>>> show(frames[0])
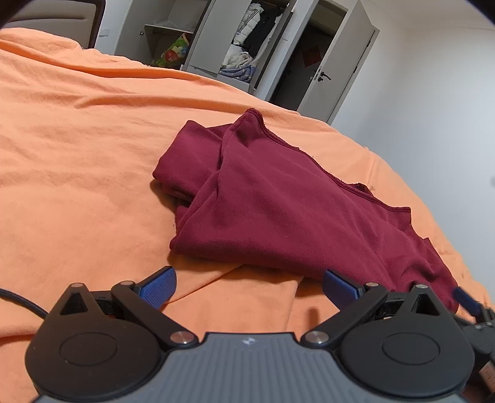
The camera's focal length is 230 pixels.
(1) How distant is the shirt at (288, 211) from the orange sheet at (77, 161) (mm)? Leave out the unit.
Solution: 197
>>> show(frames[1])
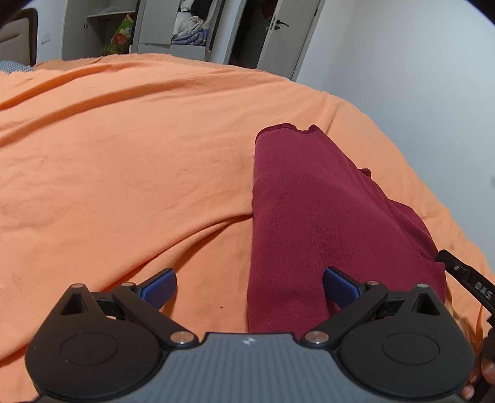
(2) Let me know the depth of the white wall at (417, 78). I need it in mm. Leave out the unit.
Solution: 1135
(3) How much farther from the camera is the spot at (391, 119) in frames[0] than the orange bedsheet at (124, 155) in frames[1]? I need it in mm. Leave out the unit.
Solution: 1805
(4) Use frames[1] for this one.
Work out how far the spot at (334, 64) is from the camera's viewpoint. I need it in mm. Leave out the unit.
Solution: 2220
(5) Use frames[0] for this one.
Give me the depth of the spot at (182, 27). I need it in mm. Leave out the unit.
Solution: 2163
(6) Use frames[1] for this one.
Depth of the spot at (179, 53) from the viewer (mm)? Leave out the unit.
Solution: 2034
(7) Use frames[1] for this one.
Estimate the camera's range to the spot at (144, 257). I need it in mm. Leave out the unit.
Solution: 151
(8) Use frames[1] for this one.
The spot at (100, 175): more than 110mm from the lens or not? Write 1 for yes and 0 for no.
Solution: 1
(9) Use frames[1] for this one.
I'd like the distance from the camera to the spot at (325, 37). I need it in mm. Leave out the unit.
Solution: 2038
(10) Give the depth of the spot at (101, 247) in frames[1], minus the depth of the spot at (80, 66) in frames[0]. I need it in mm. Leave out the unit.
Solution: -171
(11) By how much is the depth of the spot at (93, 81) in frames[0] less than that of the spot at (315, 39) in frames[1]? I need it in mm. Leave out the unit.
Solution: 1778
